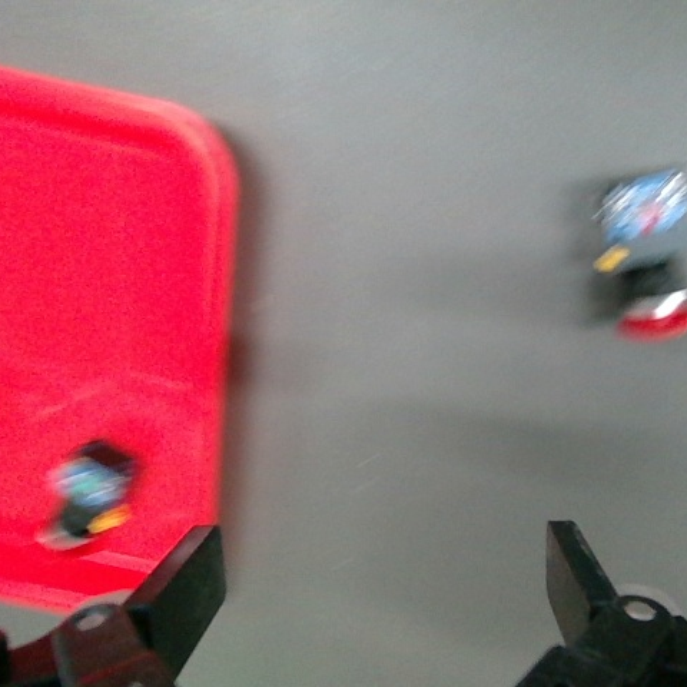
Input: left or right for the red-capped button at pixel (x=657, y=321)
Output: right
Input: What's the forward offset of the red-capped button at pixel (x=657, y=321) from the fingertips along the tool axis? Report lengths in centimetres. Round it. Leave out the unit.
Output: 12
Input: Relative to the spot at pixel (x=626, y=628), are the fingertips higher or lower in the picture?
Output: higher
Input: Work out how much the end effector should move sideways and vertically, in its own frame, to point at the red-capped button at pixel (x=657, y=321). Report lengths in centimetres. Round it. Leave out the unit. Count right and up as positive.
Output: (13, 7)
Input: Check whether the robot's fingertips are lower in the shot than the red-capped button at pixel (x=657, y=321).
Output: yes
